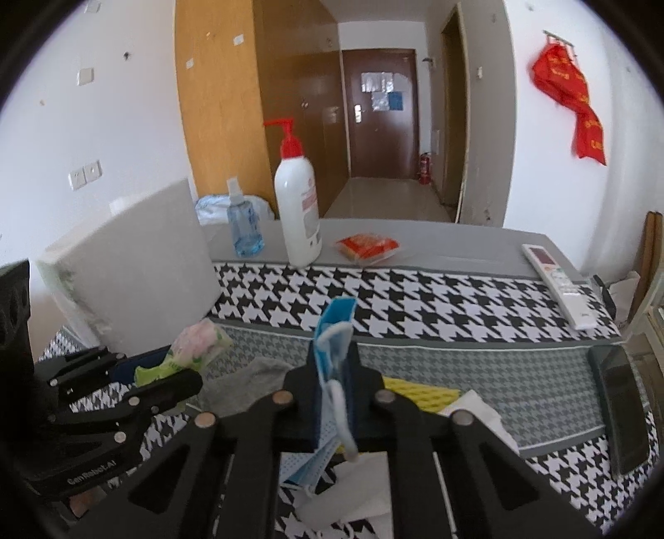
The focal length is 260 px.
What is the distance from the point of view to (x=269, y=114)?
46.03 inches

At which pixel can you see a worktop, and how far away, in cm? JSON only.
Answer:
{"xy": [456, 307], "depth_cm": 26.3}

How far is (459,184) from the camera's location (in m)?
2.283

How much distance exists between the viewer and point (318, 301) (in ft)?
0.961

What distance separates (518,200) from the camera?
3.167 feet

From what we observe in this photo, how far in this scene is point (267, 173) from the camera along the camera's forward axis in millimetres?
1313

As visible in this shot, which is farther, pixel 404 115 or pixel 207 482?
pixel 404 115

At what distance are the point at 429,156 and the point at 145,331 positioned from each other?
12.005 feet

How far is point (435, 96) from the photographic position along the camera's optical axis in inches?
88.86

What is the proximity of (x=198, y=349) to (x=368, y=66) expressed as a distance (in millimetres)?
3868

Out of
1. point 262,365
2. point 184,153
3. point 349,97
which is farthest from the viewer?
point 349,97

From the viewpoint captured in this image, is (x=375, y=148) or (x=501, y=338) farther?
(x=375, y=148)

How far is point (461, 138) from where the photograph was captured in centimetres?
199.4

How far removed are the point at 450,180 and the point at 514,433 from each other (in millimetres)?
2710

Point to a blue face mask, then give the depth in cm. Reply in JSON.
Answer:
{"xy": [332, 353], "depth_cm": 9.9}

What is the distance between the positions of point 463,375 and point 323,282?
0.197m

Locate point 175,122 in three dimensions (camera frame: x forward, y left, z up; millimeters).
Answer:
(1110, 963, 981)

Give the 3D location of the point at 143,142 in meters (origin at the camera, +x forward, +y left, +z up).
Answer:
(0.936, 1.022, 0.761)

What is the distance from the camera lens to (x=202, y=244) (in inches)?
10.61
